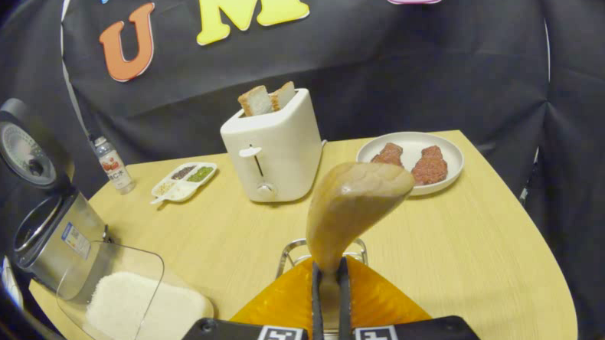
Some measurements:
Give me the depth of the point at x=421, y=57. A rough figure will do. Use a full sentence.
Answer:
The photo places the point at x=421, y=57 at a depth of 551 millimeters.
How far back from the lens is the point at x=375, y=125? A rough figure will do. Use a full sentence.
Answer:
The camera sees the point at x=375, y=125 at a depth of 686 millimeters.
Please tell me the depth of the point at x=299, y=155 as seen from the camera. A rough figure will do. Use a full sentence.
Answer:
The estimated depth of the point at x=299, y=155 from the camera is 403 millimeters.
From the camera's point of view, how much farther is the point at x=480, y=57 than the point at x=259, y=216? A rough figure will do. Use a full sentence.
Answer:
With the point at x=259, y=216 set to zero depth, the point at x=480, y=57 sits at 79 millimeters.
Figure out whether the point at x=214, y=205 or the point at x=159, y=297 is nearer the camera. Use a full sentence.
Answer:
In this photo, of the point at x=159, y=297 and the point at x=214, y=205, the one closer to the camera is the point at x=159, y=297.
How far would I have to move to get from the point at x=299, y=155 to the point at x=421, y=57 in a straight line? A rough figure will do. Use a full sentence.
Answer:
A straight line from the point at x=299, y=155 to the point at x=421, y=57 would be 479 millimeters long.
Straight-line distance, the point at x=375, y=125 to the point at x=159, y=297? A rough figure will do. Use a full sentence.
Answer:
As the crow flies, the point at x=375, y=125 to the point at x=159, y=297 is 692 millimeters.
